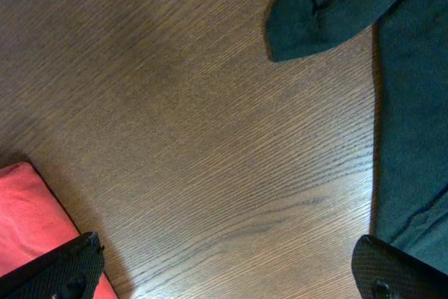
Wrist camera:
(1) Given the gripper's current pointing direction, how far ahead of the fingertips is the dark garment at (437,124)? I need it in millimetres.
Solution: 115 millimetres
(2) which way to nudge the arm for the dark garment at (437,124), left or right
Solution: Right
